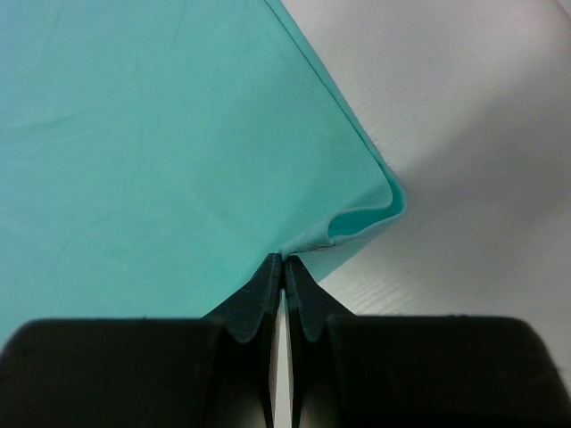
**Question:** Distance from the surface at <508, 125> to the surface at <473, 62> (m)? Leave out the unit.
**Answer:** 0.035

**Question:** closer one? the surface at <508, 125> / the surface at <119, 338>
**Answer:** surface at <119, 338>

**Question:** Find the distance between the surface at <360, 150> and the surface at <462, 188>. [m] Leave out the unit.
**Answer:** 0.055

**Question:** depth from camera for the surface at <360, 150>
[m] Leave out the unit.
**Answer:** 0.189

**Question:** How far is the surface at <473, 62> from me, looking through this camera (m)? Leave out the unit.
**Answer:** 0.168

